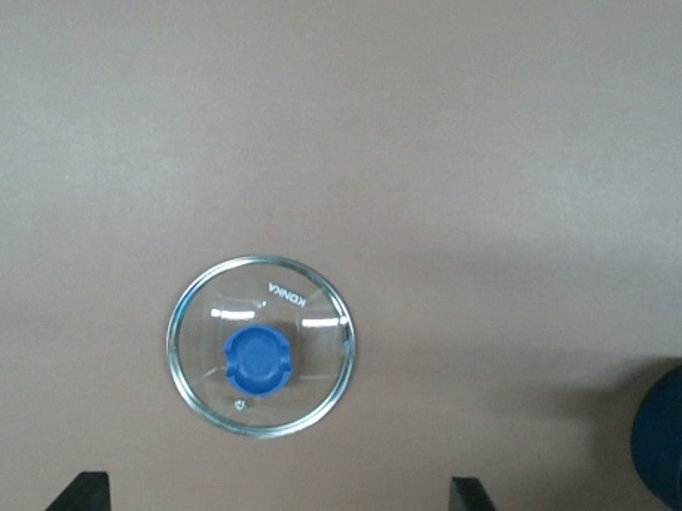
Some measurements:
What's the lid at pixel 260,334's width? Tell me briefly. Looks like 17.2 centimeters.
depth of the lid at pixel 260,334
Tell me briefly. Roughly 48.5 centimeters.
